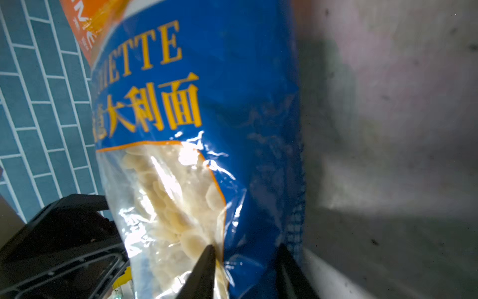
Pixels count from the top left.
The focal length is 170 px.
Question: the blue-yellow pasta bag @ (195,94) relative to the jaws, all three axes please
Answer: 15mm to the left, 79mm up, 0mm back

